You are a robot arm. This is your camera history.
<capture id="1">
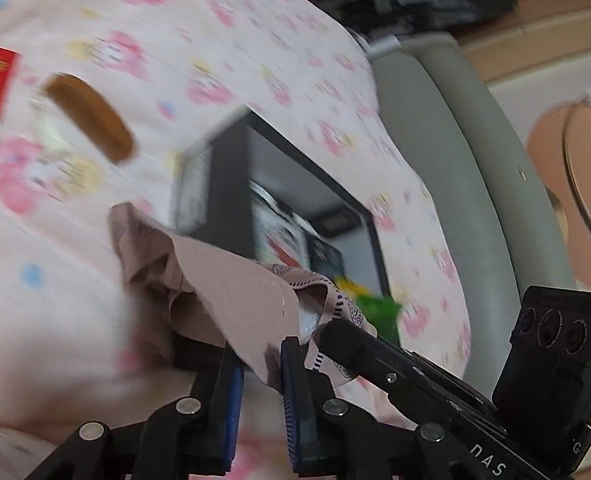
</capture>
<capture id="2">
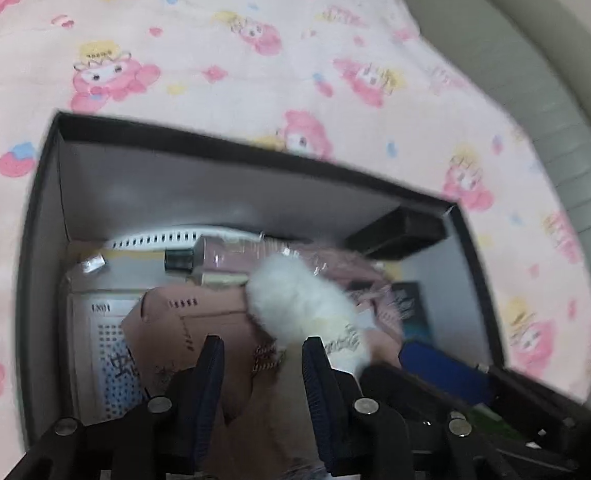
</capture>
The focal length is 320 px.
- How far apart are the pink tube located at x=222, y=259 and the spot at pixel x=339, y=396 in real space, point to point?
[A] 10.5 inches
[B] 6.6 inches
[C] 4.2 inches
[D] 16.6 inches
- C
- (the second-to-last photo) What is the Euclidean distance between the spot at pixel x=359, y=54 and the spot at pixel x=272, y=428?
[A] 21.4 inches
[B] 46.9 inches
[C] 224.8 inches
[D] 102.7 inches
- B
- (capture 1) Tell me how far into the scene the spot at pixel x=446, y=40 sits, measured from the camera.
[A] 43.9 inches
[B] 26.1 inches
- A
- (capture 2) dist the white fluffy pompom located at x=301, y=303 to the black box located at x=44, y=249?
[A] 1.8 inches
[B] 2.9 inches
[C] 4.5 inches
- C
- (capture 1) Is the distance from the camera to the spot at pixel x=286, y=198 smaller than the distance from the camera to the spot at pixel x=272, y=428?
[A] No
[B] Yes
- A
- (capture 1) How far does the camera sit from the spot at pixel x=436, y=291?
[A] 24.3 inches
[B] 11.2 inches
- A
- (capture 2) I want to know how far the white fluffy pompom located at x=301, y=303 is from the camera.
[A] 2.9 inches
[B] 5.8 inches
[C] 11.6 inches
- B
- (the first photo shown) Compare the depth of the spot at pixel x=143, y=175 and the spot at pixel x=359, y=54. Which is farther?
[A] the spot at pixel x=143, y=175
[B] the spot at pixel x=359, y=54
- B
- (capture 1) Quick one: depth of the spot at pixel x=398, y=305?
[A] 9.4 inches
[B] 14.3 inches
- B
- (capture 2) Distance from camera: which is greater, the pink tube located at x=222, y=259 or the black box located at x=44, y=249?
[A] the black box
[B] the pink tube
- B
